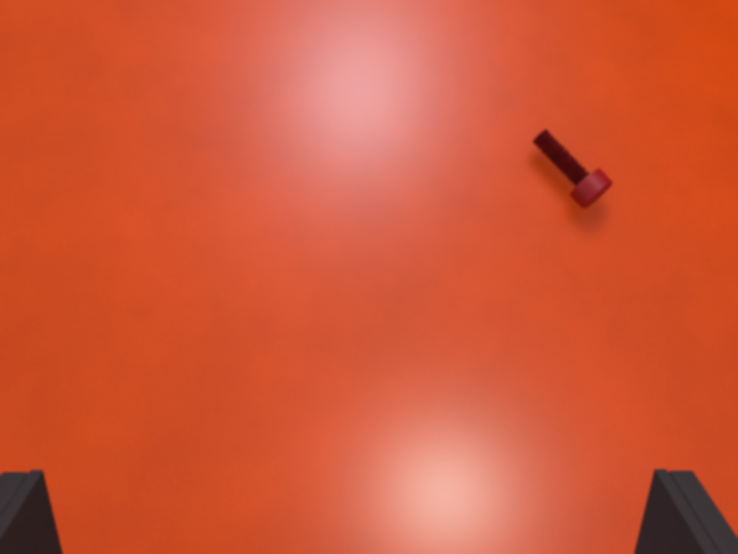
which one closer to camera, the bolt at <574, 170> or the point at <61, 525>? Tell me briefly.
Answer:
It's the point at <61, 525>.
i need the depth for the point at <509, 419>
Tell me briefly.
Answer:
23.6 cm, roughly.
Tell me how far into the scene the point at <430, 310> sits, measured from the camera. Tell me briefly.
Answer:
I'd say 24.8 cm.
